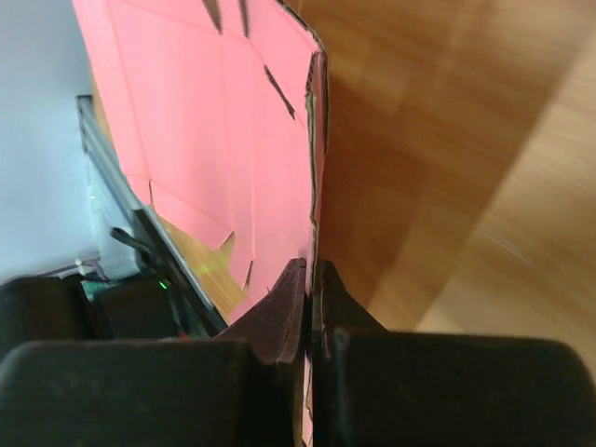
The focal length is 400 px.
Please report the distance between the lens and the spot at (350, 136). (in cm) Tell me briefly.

Looking through the camera, the spot at (350, 136) is about 14.8 cm away.

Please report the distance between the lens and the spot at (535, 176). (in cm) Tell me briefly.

Looking through the camera, the spot at (535, 176) is about 10.1 cm away.

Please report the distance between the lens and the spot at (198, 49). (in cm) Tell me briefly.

Looking through the camera, the spot at (198, 49) is about 19.3 cm away.

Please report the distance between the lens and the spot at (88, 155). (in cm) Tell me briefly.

Looking through the camera, the spot at (88, 155) is about 53.6 cm away.

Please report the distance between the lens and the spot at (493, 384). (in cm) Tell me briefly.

Looking through the camera, the spot at (493, 384) is about 3.1 cm away.

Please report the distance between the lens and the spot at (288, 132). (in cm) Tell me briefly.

Looking through the camera, the spot at (288, 132) is about 16.1 cm away.

